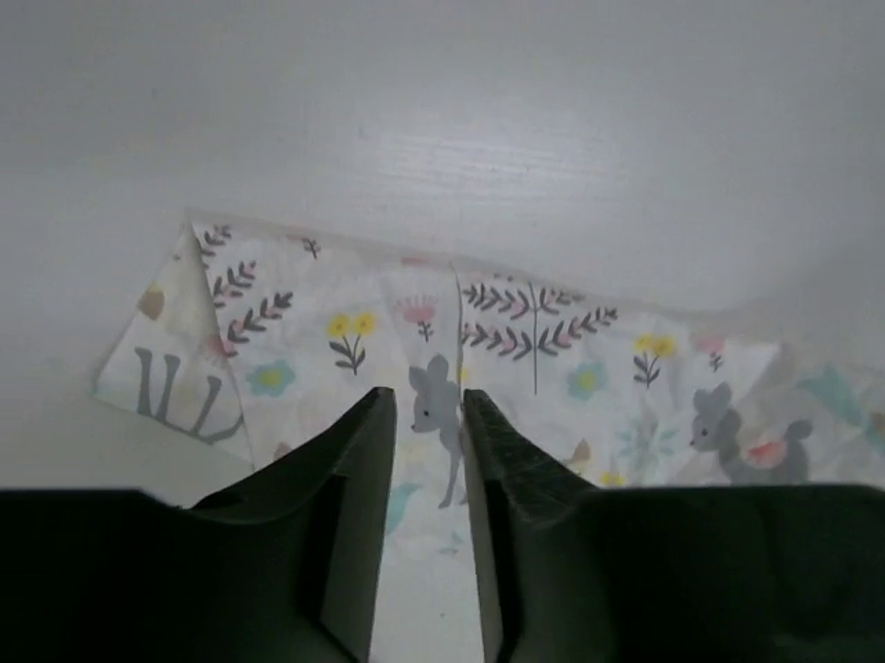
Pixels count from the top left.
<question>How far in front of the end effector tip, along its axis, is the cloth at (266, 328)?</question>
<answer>Looks like 11.2 cm.</answer>
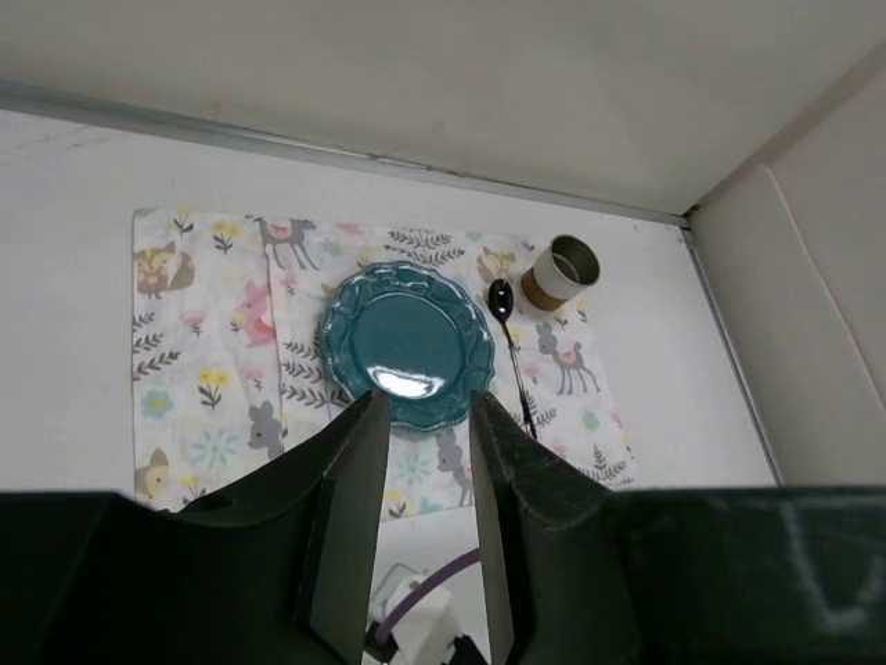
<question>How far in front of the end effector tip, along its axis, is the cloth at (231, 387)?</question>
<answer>Looks like 21.2 cm.</answer>
